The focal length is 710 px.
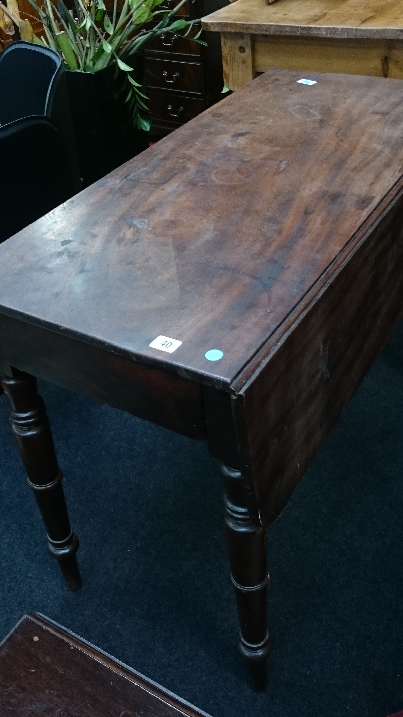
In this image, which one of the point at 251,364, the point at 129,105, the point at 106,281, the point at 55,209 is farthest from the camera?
the point at 129,105

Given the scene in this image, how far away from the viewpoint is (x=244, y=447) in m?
0.77

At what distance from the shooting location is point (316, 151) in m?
1.12

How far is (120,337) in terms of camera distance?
0.79 metres

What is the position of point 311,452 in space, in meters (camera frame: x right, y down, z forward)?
(0.14, 0.12, 0.93)

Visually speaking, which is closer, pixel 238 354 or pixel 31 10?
pixel 238 354

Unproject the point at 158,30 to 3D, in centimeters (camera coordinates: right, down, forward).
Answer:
(-11, -85, 181)

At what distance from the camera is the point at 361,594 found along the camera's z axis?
4.38 feet

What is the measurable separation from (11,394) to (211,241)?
14.4 inches

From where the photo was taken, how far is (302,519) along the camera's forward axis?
1.48 metres

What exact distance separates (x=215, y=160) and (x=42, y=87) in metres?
0.75

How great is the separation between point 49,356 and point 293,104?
697 mm

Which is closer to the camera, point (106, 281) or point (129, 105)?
point (106, 281)

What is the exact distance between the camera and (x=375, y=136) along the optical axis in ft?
3.73

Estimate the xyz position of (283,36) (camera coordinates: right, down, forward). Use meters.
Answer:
(0.18, -0.73, 1.59)

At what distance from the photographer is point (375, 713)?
117 cm

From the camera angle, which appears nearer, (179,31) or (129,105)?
(129,105)

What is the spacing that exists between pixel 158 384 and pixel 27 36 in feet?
4.95

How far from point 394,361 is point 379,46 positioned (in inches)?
29.9

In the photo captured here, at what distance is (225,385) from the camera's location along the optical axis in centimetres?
72

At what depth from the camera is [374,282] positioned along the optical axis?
99 cm

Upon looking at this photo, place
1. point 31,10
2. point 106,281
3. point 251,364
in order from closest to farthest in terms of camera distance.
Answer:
point 251,364 < point 106,281 < point 31,10

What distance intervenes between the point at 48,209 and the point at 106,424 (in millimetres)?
551
